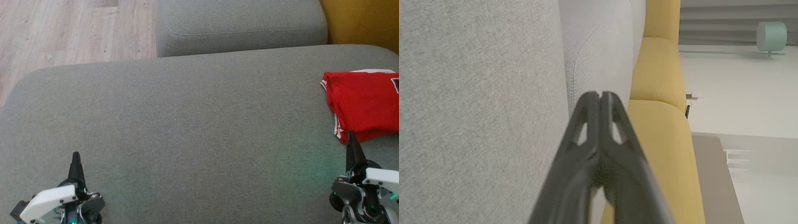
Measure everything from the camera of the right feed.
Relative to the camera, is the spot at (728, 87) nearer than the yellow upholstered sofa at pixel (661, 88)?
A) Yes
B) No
B
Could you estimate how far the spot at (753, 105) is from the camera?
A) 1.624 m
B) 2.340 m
B
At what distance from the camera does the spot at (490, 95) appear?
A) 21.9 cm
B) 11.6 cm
A
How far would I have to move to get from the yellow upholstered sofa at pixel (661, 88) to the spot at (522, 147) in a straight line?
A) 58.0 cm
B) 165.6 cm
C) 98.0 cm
B
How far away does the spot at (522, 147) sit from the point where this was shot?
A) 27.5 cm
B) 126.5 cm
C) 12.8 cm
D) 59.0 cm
A
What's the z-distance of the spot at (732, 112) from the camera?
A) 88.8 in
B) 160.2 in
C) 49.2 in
A
